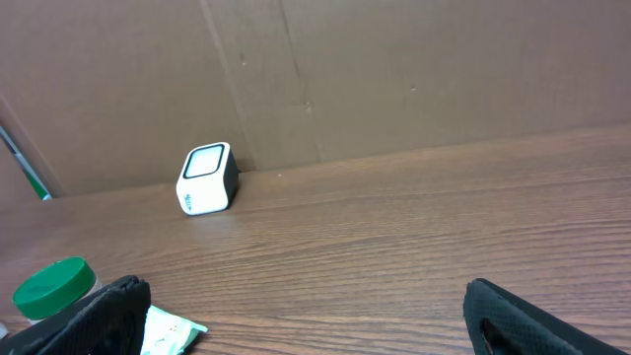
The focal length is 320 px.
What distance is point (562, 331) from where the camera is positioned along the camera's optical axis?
6.2cm

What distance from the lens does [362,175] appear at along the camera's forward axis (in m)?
0.57

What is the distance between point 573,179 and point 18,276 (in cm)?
85.5

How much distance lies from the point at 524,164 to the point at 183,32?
0.63 metres

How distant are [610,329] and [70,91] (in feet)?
3.20

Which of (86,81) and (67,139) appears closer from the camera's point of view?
(86,81)

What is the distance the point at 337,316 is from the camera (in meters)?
0.31

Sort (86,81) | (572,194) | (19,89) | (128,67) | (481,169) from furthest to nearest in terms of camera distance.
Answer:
1. (19,89)
2. (86,81)
3. (128,67)
4. (481,169)
5. (572,194)

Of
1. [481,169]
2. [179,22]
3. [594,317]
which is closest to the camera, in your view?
[594,317]

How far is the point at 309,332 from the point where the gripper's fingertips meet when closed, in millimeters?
235

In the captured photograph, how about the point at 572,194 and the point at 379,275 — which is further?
the point at 572,194

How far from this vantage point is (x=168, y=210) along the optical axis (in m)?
0.62

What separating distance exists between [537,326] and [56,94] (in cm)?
96.6

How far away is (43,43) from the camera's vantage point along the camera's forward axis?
685mm

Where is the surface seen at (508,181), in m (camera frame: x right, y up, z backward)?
(0.273, -0.008, -0.444)

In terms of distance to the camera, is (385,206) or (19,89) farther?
(19,89)

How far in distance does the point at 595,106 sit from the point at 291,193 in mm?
526

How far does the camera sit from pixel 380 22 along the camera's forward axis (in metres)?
0.52

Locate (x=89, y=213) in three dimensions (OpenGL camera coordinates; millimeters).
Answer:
(-506, -85, -718)

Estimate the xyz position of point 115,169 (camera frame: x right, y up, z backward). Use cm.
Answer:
(-50.5, 1.8, -81.5)

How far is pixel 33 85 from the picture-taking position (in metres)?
0.75

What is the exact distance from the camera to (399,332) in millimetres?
279

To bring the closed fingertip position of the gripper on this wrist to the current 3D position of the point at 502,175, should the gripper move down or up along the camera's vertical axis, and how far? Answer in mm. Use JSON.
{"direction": "up", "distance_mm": 36}

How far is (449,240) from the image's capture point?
36.8 centimetres

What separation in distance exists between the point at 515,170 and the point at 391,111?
224 millimetres

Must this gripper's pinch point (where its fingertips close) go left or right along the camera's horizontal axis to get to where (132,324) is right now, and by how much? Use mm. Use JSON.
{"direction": "left", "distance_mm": 49}

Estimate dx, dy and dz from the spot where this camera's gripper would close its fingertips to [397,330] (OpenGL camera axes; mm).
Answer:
(76, -102, -187)
